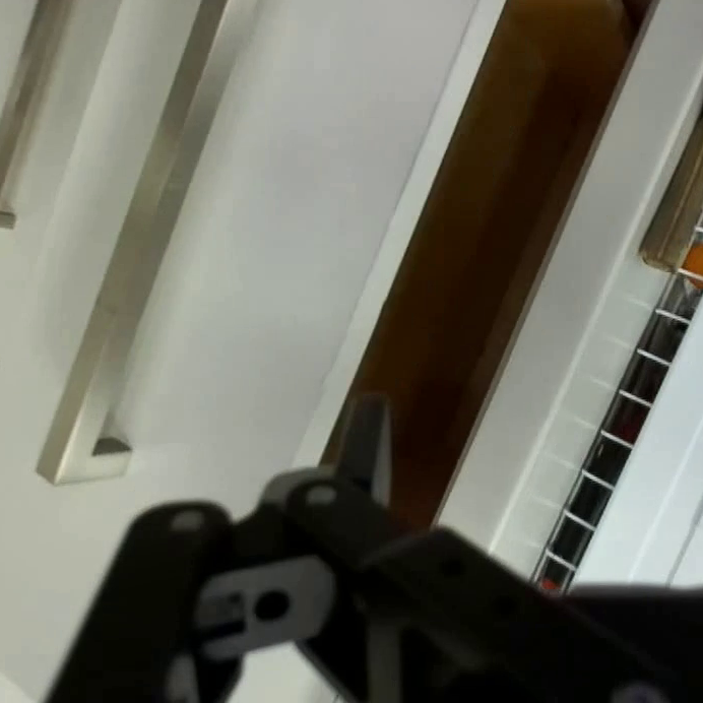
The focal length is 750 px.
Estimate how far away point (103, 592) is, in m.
0.093
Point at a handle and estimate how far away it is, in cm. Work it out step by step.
Location: (84, 455)
Opposite edges: (76, 482), (229, 23)
Span in pixels = √((229 − 76)² + (482 − 23)²) = 484 px
Actual span ≈ 17.6 cm
Depth = focal length × actual span ÷ span in pixels = 750 × 17.6 ÷ 484 = 27.3 cm
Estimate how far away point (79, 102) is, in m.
0.613
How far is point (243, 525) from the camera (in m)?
0.114
